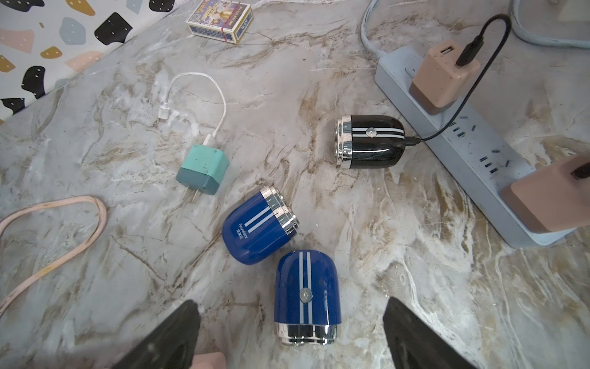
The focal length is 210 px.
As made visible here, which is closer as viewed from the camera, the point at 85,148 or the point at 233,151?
the point at 233,151

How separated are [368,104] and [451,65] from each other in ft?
0.305

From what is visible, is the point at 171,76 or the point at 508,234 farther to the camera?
the point at 171,76

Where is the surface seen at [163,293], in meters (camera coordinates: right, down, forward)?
(-0.130, 0.097, 0.211)

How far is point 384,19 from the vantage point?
1.010 feet

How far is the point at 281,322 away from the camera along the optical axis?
16.3 cm

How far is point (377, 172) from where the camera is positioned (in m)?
0.230

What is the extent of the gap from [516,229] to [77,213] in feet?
1.514

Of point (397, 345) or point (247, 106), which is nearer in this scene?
point (397, 345)

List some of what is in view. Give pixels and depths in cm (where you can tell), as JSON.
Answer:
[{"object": "blue shaver", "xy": [306, 280], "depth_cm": 17.2}, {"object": "stiff plug", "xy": [412, 140]}, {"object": "grey strip", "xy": [472, 153], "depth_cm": 19.7}]

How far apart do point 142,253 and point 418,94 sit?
335 millimetres

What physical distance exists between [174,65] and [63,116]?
17.9 cm

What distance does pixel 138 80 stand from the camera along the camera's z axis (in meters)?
0.320

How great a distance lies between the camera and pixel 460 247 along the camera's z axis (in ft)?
0.645

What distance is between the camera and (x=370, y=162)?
0.212m

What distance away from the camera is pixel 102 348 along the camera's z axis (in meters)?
0.200

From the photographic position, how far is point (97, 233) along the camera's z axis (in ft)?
0.775

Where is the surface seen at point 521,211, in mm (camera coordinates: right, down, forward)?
(188, 15, 168)
